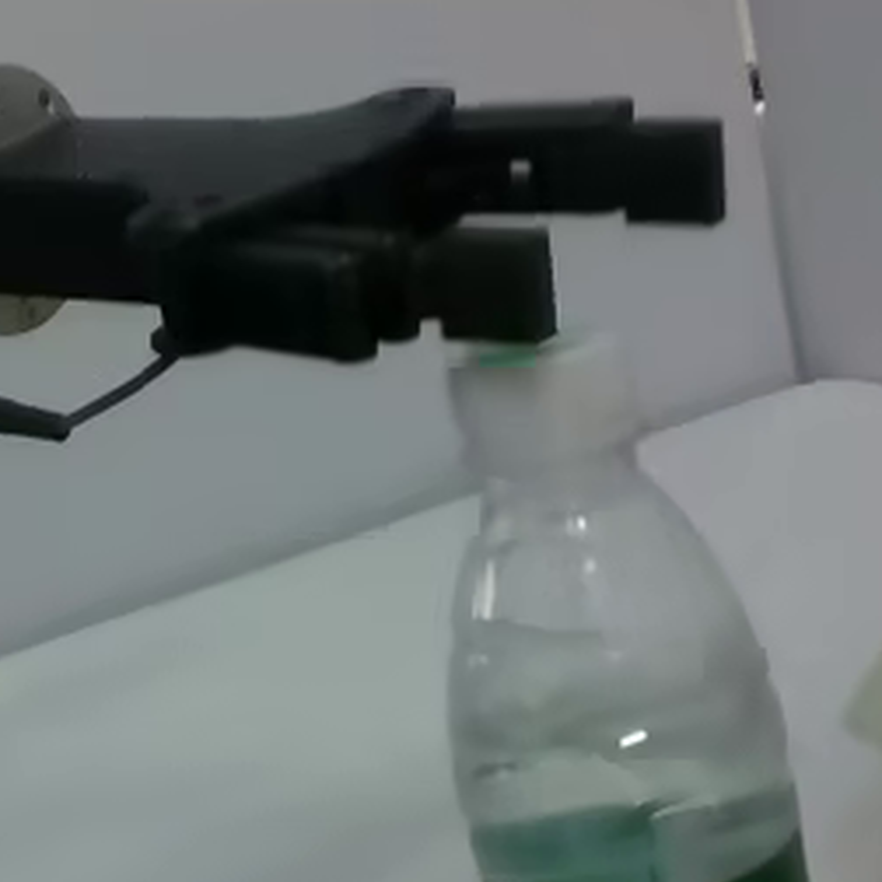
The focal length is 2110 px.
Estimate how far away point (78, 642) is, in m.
0.886
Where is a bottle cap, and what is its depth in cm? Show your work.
Location: (551, 404)
Edges: (462, 424), (631, 378)
Size in the image = sqrt((631 - 462)^2 + (424 - 378)^2) = 175 px
True size: about 3.0 cm
Depth = focal length * true size / size in the image = 2110 * 3.0 / 175 = 36.2 cm
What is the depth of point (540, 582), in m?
0.377
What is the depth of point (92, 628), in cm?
89.9
